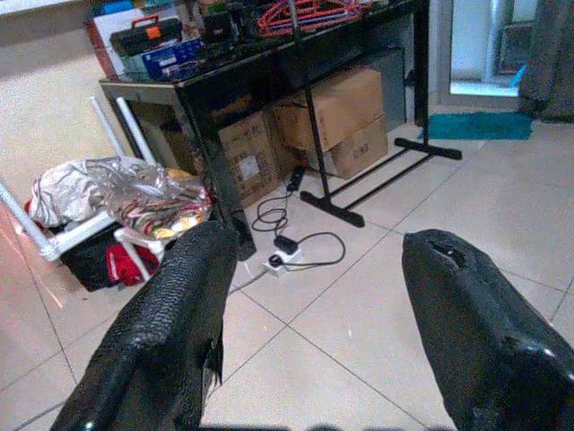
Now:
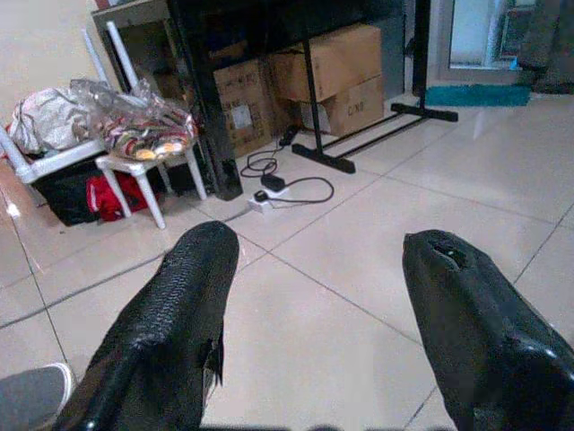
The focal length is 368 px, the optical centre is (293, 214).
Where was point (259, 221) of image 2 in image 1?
[275, 287]
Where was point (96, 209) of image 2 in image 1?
[117, 278]
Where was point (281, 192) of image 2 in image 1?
[294, 254]
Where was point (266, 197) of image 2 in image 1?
[281, 262]
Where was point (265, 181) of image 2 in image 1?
[278, 243]
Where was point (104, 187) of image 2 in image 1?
[123, 255]
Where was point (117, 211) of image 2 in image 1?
[137, 276]
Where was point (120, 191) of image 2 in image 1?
[139, 259]
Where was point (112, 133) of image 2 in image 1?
[130, 215]
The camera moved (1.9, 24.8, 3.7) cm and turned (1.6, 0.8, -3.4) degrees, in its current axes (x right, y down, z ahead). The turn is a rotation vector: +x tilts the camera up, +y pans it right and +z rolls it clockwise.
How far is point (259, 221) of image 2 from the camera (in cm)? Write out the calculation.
Same point in image 1: (275, 287)
Lens distortion: small
Without the rotation = (275, 287) rotated by (-1.6, -0.8, 3.4) degrees = (265, 296)
Disparity in y = 296 - 221 = 75 px
Pixels from centre = 296 - 214 = 82 px
Depth = (focal length * move down - pixels from centre * move ahead) / disparity = (368 * 24.8 - 82 * 3.7) / 75 = (9126.4 - 303.4) / 75 = 8823 / 75 = 117.6 cm
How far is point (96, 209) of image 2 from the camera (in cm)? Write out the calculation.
Same point in image 1: (117, 278)
Lens distortion: small
Without the rotation = (117, 278) rotated by (-1.6, -0.8, 3.4) degrees = (106, 278)
Disparity in y = 278 - 209 = 69 px
Pixels from centre = 278 - 214 = 64 px
Depth = (focal length * move down - pixels from centre * move ahead) / disparity = (368 * 24.8 - 64 * 3.7) / 69 = (9126.4 - 236.8) / 69 = 8889.6 / 69 = 128.8 cm
